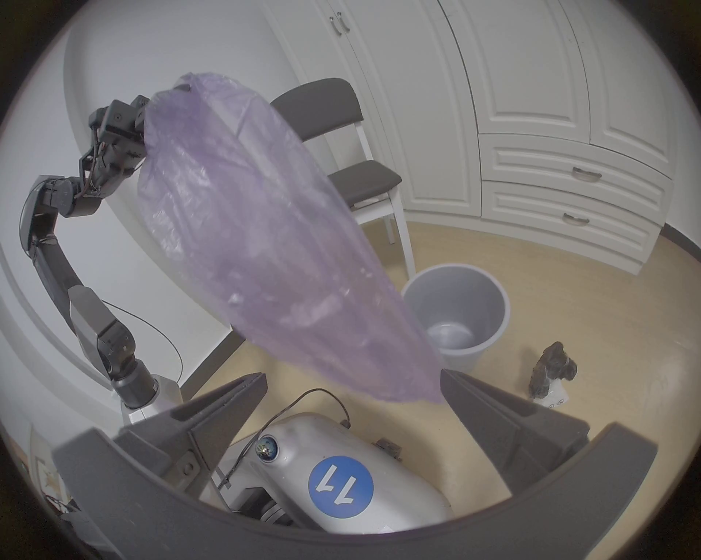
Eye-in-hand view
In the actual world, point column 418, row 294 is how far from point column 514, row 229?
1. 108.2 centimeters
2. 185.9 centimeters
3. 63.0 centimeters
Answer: 3.
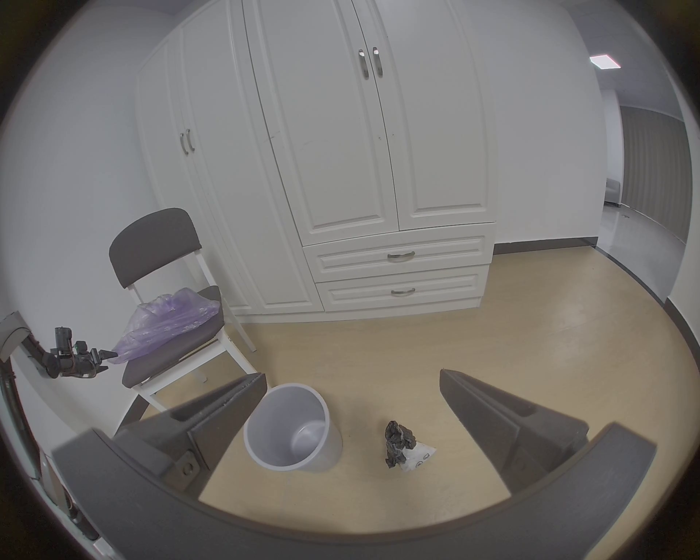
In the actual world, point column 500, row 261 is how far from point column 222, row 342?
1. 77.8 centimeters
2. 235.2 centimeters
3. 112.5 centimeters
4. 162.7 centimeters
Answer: 4.
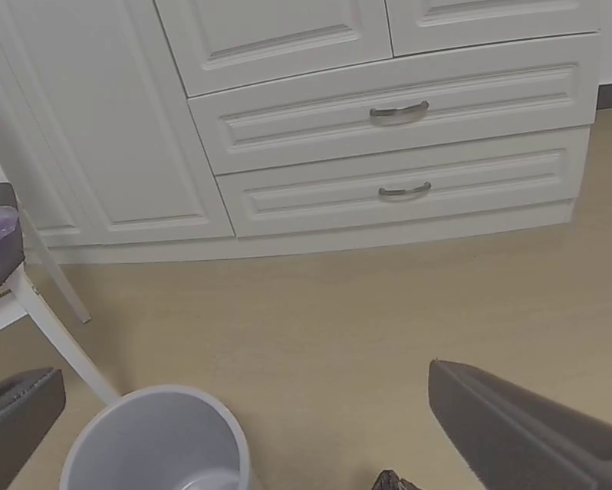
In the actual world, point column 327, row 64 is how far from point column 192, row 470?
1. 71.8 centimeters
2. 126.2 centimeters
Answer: 1.
